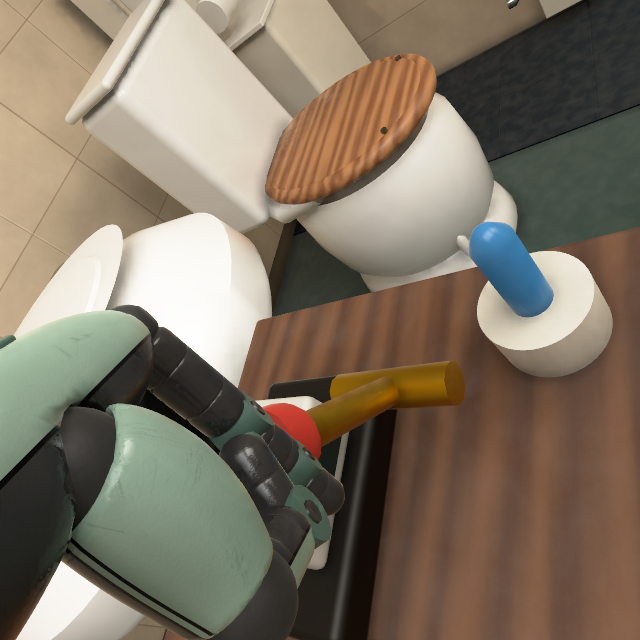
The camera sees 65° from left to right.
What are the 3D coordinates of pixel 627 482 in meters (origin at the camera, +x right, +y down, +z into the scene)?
(0.162, 0.086, 0.264)

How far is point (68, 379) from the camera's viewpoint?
0.077 meters

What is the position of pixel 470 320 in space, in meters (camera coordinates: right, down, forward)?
(0.114, 0.000, 0.377)

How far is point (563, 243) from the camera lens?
1.353 metres

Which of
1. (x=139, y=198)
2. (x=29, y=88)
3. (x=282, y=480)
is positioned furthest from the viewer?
(x=139, y=198)

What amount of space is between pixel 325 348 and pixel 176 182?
39.23 inches

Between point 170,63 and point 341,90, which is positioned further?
point 341,90

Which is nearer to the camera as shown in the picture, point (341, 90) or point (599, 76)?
point (341, 90)

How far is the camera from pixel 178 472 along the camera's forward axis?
0.075 metres

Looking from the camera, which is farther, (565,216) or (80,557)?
(565,216)

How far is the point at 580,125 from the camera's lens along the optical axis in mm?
1502

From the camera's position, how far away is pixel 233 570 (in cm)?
7.7

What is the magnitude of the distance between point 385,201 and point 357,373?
1012mm

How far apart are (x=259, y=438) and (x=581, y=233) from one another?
143.0 cm

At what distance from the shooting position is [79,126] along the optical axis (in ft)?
5.149

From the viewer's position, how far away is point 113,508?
0.069m

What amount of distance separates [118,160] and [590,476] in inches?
67.55

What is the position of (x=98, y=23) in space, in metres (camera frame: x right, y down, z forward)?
(-0.718, -0.961, 1.619)

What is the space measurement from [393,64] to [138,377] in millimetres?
1343

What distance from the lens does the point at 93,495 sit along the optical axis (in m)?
0.070

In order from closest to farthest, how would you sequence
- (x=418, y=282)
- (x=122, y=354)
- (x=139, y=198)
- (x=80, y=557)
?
(x=80, y=557), (x=122, y=354), (x=418, y=282), (x=139, y=198)

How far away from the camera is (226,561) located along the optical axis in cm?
7.7

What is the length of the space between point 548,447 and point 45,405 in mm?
294
